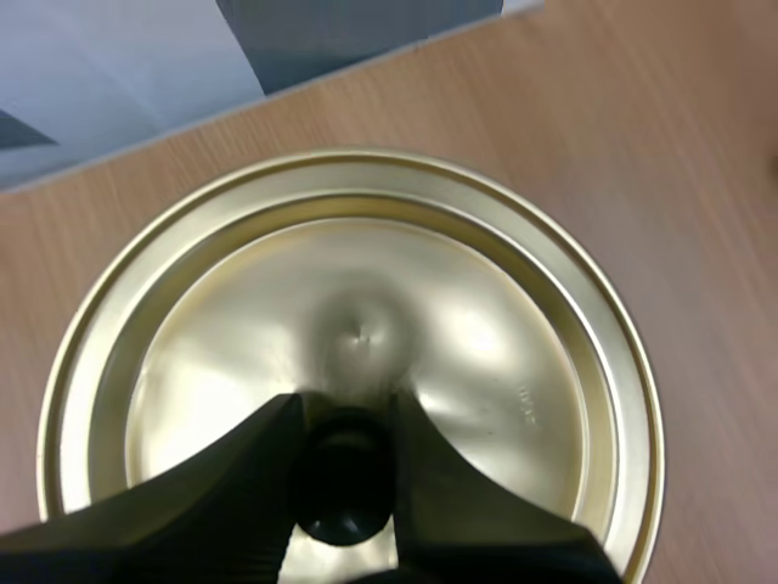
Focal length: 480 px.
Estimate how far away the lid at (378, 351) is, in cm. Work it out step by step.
True size ≈ 18.4 cm
Endpoints: (75, 320), (651, 380)
Apparent size = √((651 - 75)² + (380 - 320)²) = 579 px
Depth = focal length · true size / apparent size = 480 · 18.4 / 579 = 15.3 cm
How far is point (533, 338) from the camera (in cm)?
15.9
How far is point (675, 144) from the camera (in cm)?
33.4
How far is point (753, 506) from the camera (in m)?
0.295
